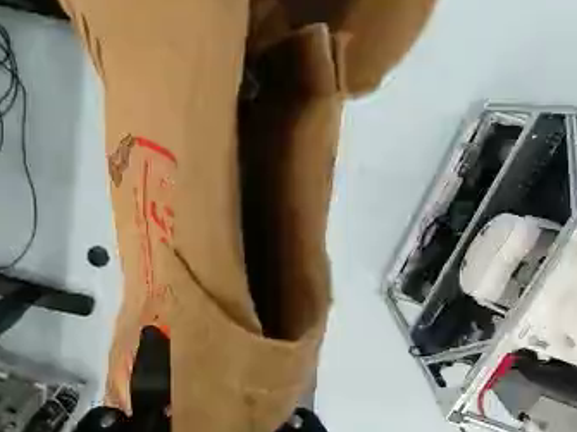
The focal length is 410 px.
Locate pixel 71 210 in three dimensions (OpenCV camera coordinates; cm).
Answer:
(-67.1, -1.9, 117.9)

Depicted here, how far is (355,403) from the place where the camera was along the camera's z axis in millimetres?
1361

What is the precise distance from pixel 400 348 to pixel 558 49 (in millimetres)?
878

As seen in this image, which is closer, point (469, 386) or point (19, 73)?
point (469, 386)

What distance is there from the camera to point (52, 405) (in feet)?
3.752

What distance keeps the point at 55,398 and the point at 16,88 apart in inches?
38.41

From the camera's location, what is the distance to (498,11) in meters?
1.129

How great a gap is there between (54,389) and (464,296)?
123.0 cm

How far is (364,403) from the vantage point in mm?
1362

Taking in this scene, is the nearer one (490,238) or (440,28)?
(490,238)

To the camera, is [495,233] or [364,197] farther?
[364,197]

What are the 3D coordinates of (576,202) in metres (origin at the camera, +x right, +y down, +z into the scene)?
(0.405, -0.017, 0.683)

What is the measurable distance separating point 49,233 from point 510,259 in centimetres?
120.1

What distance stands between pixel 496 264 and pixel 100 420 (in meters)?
0.789

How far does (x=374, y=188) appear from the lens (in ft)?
3.976

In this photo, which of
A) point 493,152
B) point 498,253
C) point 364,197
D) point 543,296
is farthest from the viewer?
point 364,197

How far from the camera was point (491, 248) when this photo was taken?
80.2 centimetres

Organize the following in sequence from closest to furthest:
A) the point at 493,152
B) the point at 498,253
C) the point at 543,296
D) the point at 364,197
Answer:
the point at 543,296
the point at 498,253
the point at 493,152
the point at 364,197

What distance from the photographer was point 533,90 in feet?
3.871

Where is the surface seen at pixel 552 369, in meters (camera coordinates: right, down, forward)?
(0.481, 0.289, 0.853)

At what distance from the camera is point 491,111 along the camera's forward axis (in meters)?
1.068

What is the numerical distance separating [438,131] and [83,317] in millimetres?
1199

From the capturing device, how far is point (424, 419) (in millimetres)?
1385
